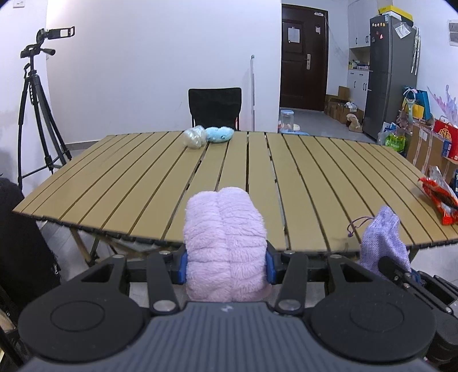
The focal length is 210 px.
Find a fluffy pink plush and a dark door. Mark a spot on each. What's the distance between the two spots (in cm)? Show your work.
Fluffy pink plush: pixel (225, 243), depth ≈ 11.6 cm
Dark door: pixel (303, 57), depth ≈ 328.1 cm
Difference across the image ≈ 294.3 cm
Depth difference = 328.1 - 11.6 = 316.5 cm
Distance = √(difference across the image² + depth difference²) = √(294.3² + 316.5²) = 432.2 cm
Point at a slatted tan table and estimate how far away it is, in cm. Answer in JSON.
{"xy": [143, 183], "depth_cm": 43.6}
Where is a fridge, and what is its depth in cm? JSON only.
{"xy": [391, 77], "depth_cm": 175.9}
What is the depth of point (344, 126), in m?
2.948
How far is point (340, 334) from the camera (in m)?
0.042
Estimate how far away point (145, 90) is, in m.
1.786
